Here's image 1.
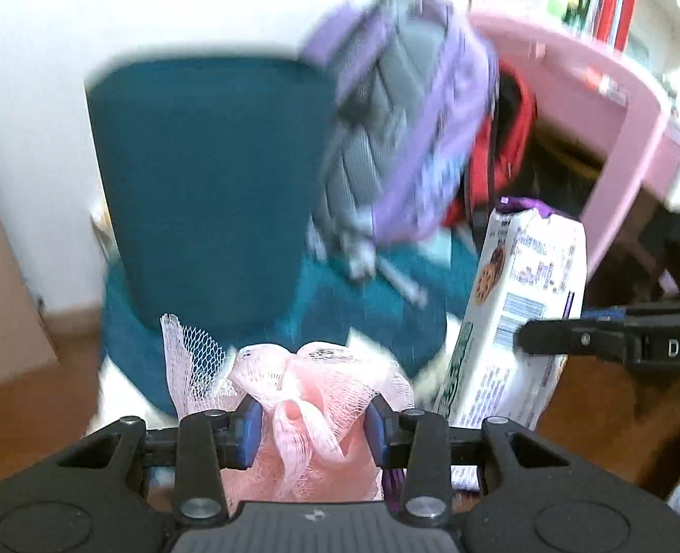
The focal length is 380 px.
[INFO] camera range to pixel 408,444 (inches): 3.8
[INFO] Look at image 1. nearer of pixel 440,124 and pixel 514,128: pixel 440,124
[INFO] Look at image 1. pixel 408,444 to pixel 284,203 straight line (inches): 11.2
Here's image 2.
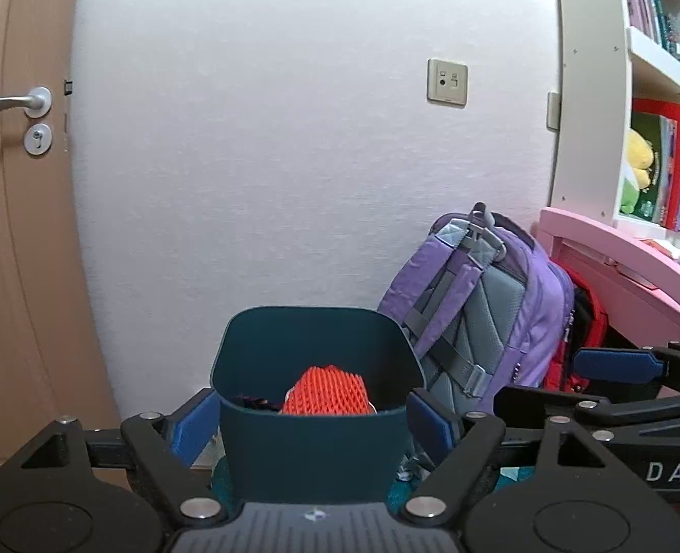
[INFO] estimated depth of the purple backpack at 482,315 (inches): 20.7
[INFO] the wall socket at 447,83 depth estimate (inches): 25.6
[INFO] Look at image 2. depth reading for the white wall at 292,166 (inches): 26.3
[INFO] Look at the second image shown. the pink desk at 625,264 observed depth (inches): 20.1
